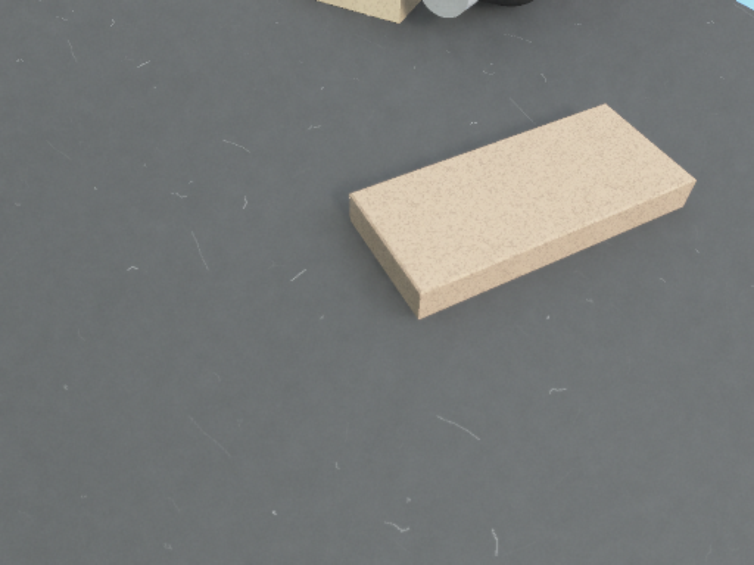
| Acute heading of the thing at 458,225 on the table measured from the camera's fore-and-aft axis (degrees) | 62 |
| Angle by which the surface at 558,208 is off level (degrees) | 0 |
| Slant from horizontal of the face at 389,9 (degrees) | 90 |
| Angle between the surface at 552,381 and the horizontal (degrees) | 0 |
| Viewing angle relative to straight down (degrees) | 39 |
